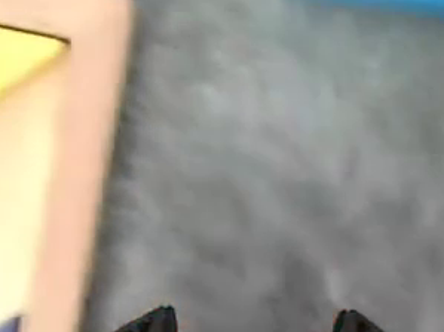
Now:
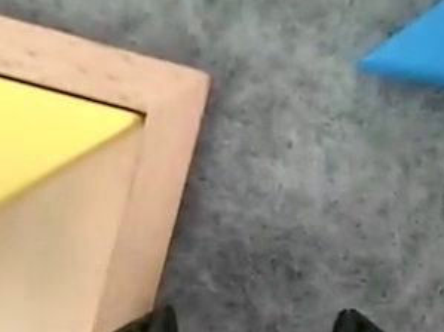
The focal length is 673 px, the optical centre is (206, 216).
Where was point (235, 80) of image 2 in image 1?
[162, 6]
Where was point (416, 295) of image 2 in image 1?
[357, 213]
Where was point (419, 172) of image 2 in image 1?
[352, 90]
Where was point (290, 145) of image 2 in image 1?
[221, 69]
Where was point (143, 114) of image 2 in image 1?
[68, 41]
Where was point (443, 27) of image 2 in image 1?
out of view
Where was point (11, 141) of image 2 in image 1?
out of view
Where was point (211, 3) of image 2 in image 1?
out of view
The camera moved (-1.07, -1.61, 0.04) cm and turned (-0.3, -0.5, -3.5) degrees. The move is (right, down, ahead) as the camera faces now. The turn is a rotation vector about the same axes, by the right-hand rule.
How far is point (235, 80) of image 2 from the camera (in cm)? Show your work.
In image 1: (162, 6)
Lens distortion: small
Corrected for the turn = (162, 6) rotated by (0.3, 0.5, 3.5) degrees = (181, 0)
Parallax in y = 0 - 80 = -80 px
Pixels from centre = 0 - 216 = -216 px
Depth = (focal length * move down - pixels from centre * move ahead) / parallax = (673 * (-1.61) - (-216) * 0.04) / (-80) = (-1083.53 - (-8.64)) / (-80) = -1074.89 / (-80) = 13.4 cm
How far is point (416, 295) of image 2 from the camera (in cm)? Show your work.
In image 1: (357, 213)
Lens distortion: small
Corrected for the turn = (357, 213) rotated by (0.3, 0.5, 3.5) degrees = (363, 219)
Parallax in y = 219 - 295 = -76 px
Pixels from centre = 219 - 216 = 3 px
Depth = (focal length * move down - pixels from centre * move ahead) / parallax = (673 * (-1.61) - 3 * 0.04) / (-76) = (-1083.53 - 0.12) / (-76) = -1083.65 / (-76) = 14.3 cm
